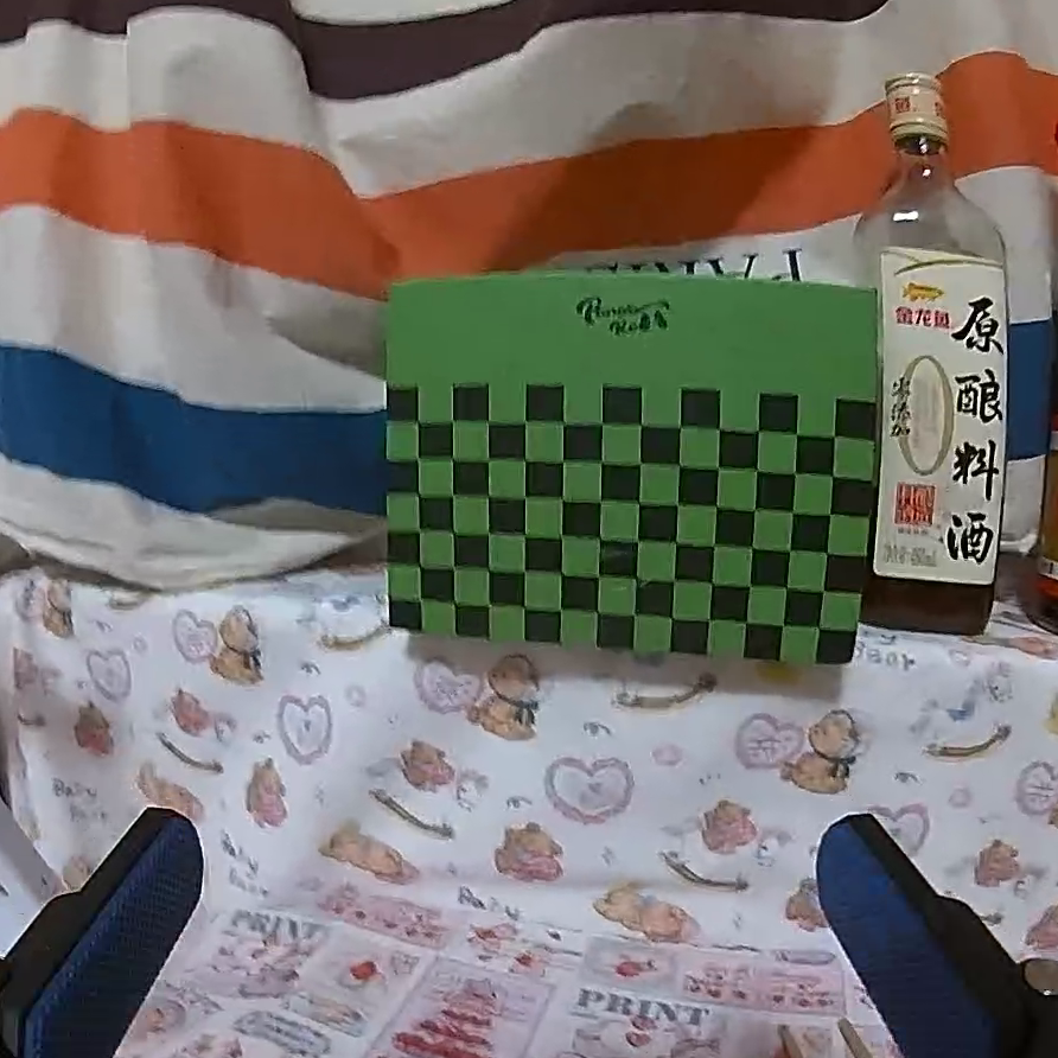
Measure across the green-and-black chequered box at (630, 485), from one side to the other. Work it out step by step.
Actual size ~ 13.1 cm
Edges: (629, 652), (633, 270)
Size in pixels = sqrt((633 - 629)**2 + (652 - 270)**2) = 382 px
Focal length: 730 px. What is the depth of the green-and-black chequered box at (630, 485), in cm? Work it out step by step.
Depth = focal length * actual size / size in pixels = 730 * 13.1 / 382 = 25.0 cm
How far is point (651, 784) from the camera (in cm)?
28.2
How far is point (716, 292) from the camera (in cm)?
21.5
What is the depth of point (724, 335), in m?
0.218
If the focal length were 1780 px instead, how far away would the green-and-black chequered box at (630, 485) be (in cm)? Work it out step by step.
Depth = focal length * actual size / size in pixels = 1780 * 13.1 / 382 = 61.0 cm
